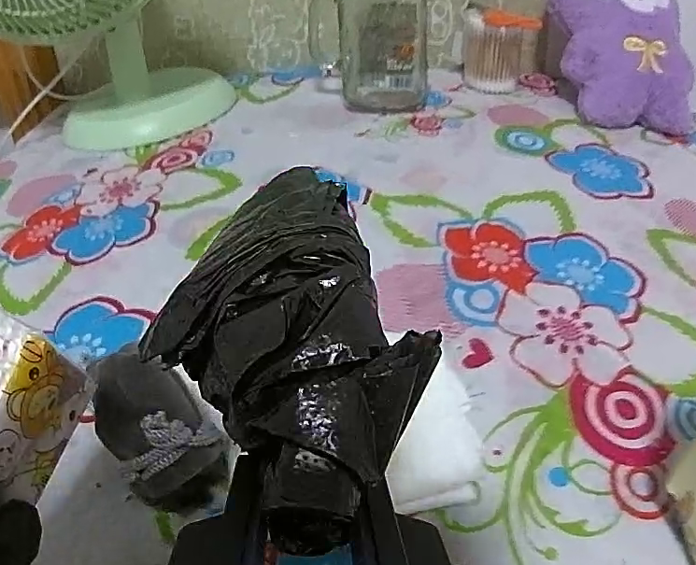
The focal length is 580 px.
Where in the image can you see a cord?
(162, 437)

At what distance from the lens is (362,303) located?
0.336 feet

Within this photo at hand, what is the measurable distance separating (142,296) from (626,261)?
0.28 m

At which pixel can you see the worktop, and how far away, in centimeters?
[666,250], 32.1 centimeters

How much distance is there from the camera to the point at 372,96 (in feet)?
1.56

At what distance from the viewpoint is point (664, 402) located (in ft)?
0.75

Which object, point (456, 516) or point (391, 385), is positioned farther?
point (456, 516)

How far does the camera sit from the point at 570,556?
177 mm

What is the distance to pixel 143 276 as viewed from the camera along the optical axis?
0.32 meters

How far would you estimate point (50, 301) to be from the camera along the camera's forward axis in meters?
0.30

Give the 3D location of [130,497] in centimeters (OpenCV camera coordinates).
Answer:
(-8.5, 8.3, 20.2)

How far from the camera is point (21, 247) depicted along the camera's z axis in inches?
13.87

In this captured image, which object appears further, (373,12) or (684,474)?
(373,12)

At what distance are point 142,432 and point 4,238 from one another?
0.900ft

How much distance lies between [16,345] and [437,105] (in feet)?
1.49

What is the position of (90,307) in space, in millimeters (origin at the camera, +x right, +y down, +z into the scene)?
(-142, 12, 296)

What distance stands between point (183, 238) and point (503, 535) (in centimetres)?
25.1

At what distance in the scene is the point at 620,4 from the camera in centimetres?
43.9

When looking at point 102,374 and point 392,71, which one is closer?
point 102,374
